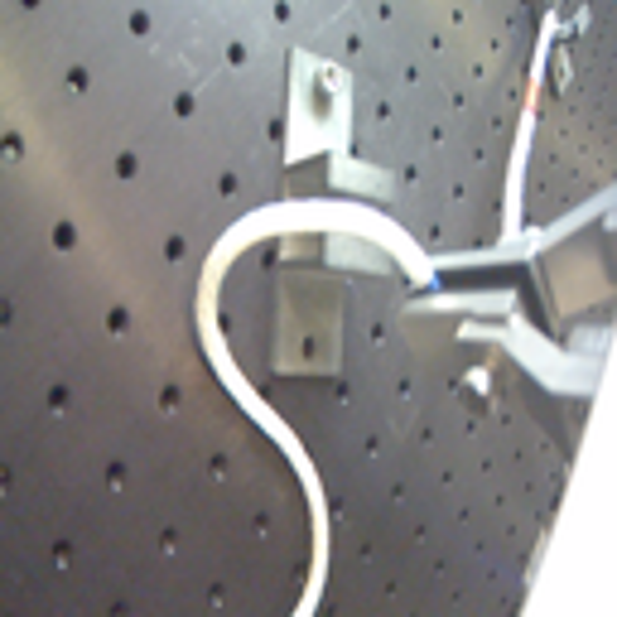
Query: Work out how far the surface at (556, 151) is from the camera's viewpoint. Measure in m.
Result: 0.30 m
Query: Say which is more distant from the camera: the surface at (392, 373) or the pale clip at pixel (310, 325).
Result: The surface at (392, 373)
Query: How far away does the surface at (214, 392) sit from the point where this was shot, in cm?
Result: 16 cm
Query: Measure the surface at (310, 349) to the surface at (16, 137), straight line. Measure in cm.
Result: 11 cm
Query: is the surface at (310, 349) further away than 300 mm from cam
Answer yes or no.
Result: No
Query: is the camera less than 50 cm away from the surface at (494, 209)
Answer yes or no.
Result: Yes
